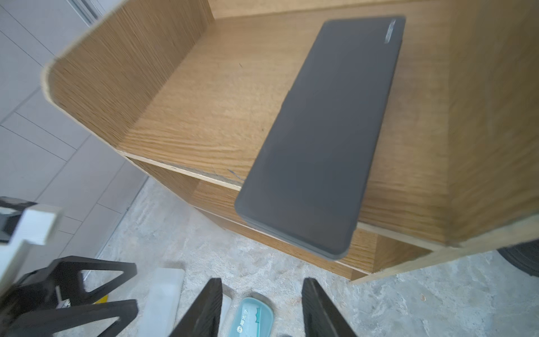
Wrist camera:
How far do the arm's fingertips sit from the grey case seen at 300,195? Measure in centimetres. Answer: 4.9
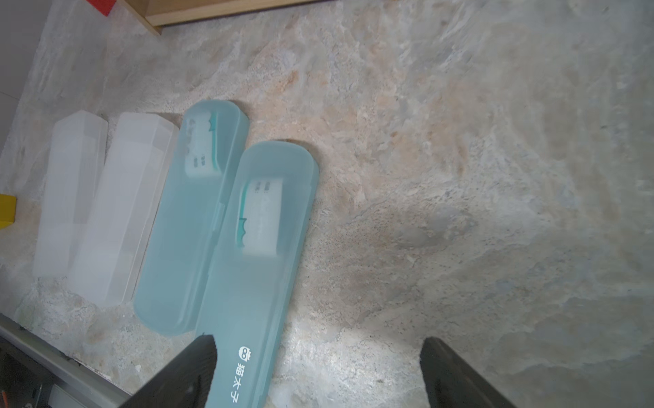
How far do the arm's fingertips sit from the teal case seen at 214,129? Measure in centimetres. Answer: 22.0
